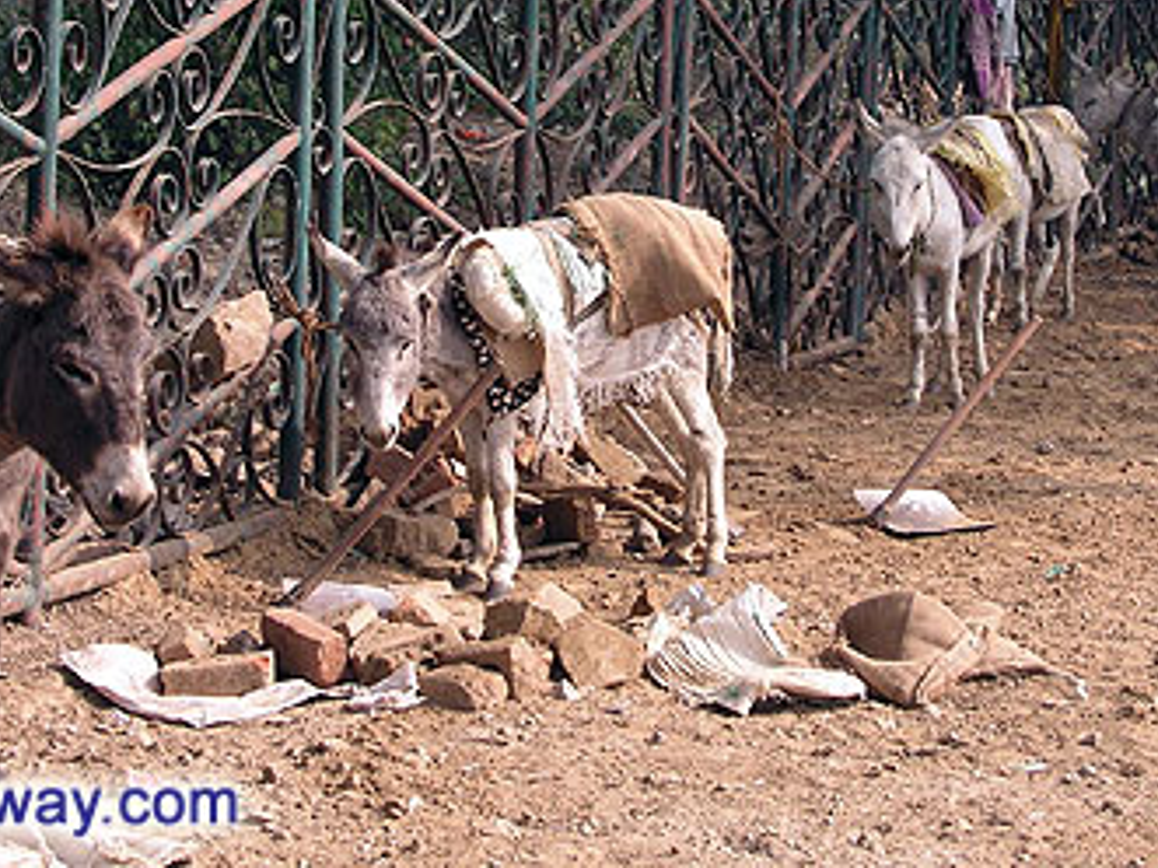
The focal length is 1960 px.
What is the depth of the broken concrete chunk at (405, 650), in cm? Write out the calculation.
Edges: (351, 674), (455, 626)
Real size ≈ 36.1 cm
Size in the image = √((455 − 351)² + (674 − 626)²) = 115 px
Depth = focal length × real size ÷ size in the image = 1960 × 36.1 ÷ 115 = 615.3 cm
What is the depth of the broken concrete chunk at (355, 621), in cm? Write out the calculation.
Edges: (337, 631), (371, 603)
Real size ≈ 14.3 cm
Size in the image = √((371 − 337)² + (631 − 603)²) = 44 px
Depth = focal length × real size ÷ size in the image = 1960 × 14.3 ÷ 44 = 637.0 cm
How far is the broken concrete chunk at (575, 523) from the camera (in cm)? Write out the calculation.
Edges: (541, 519), (600, 519)
Real size ≈ 23.8 cm
Size in the image = 600 − 541 = 59 px
Depth = focal length × real size ÷ size in the image = 1960 × 23.8 ÷ 59 = 790.6 cm
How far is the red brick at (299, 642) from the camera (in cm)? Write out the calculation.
Edges: (262, 642), (348, 642)
Real size ≈ 26.5 cm
Size in the image = 348 − 262 = 86 px
Depth = focal length × real size ÷ size in the image = 1960 × 26.5 ÷ 86 = 604.0 cm
